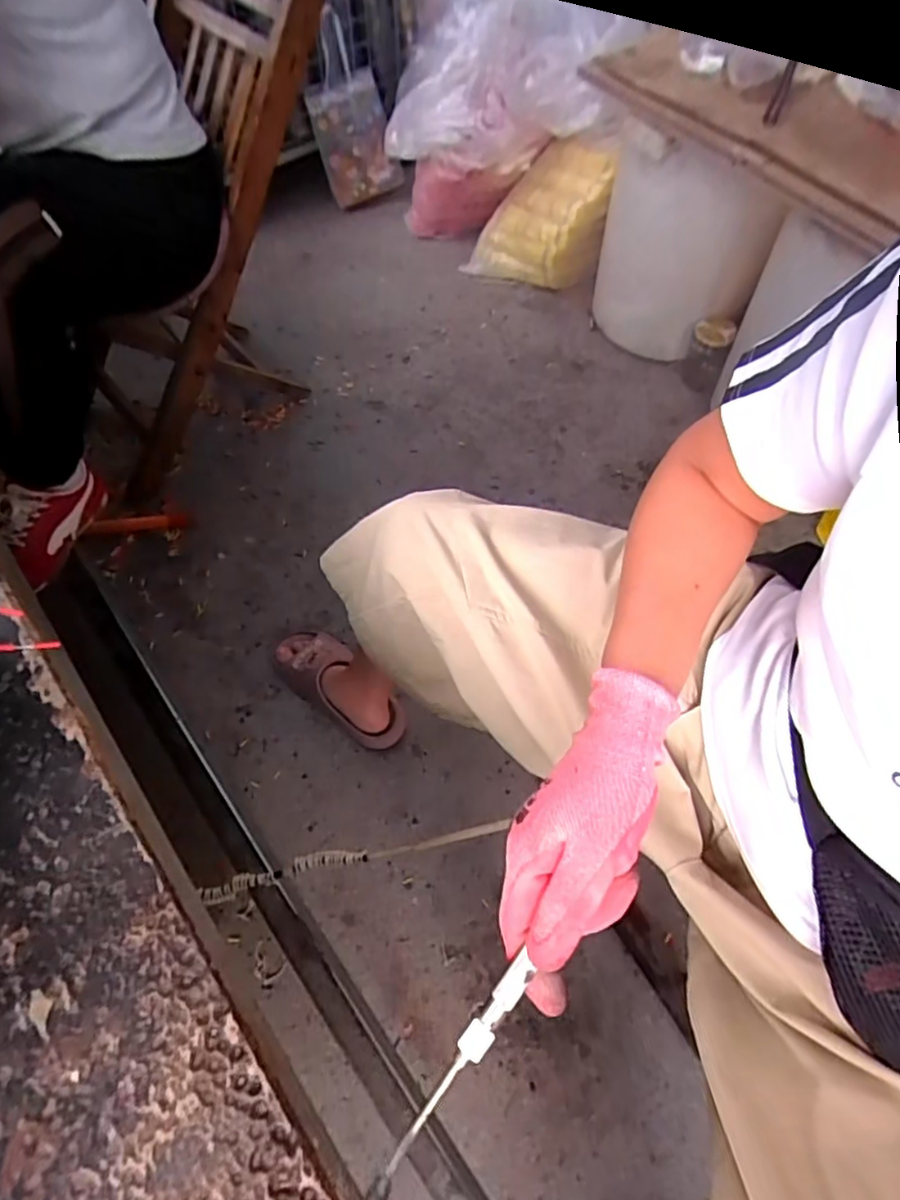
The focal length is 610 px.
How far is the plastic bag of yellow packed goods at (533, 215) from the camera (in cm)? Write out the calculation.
Edge pixels: (574, 137), (544, 288)
Real span ≈ 33.4 cm
Span in pixels = √((574 - 544)² + (288 - 137)²) = 154 px
Distance from the camera = focal length × real span / span in pixels = 610 × 33.4 / 154 = 132.3 cm
